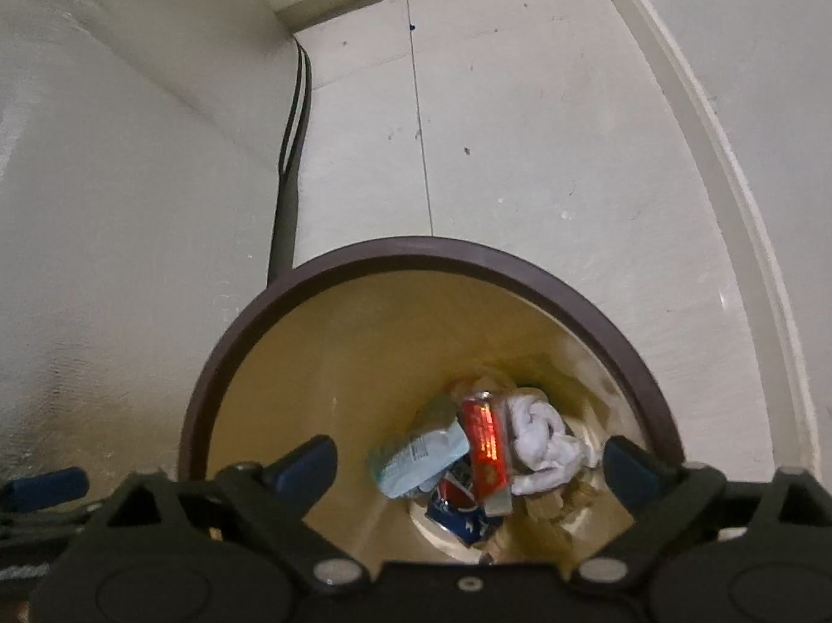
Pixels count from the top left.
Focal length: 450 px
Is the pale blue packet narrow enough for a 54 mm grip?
yes
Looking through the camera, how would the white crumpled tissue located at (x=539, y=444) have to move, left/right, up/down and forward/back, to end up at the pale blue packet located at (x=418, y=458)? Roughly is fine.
95 mm left; 20 mm down; 29 mm forward
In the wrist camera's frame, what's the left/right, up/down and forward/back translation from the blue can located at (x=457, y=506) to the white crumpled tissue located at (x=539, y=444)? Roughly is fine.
63 mm right; 63 mm up; 29 mm back
